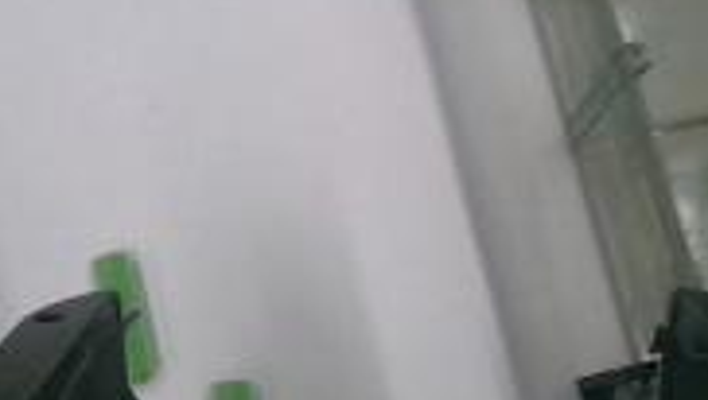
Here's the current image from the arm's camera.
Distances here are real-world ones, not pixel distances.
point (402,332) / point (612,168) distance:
0.053m.
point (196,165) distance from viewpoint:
0.170m.
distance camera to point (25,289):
0.163m.
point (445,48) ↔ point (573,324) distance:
0.062m.
